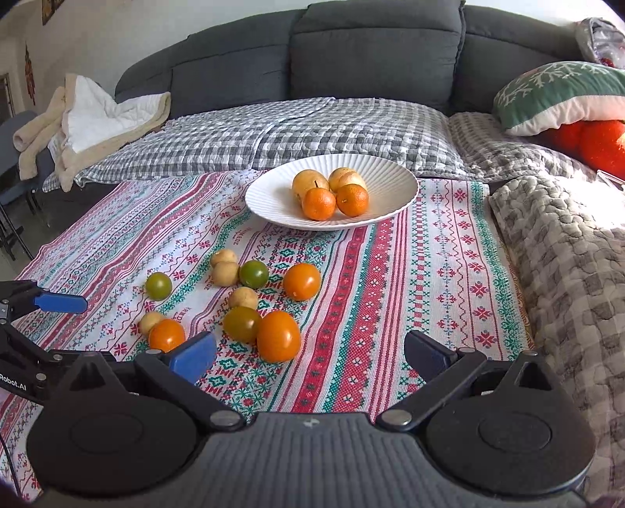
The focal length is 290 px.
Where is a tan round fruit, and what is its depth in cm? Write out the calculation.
Position in the image: (244, 297)
Endpoints: (229, 296), (258, 298)
Size in pixels = sqrt((258 - 229)**2 + (298 - 296)**2) = 29 px
True size ~ 2.5 cm
Distance from the camera = focal length * true size / size in pixels = 290 * 2.5 / 29 = 25.0 cm
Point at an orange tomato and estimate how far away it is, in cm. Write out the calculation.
Position in the image: (278, 341)
Endpoints: (278, 310), (278, 362)
Size in pixels = 362 - 310 = 52 px
True size ~ 3.7 cm
Distance from the camera = focal length * true size / size in pixels = 290 * 3.7 / 52 = 20.6 cm
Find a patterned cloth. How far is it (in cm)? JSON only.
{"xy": [430, 269], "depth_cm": 25.5}
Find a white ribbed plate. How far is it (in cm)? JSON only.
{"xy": [391, 186], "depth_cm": 35.1}
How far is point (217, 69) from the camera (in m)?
0.927
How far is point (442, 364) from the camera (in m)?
0.089
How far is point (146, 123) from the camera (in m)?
1.002
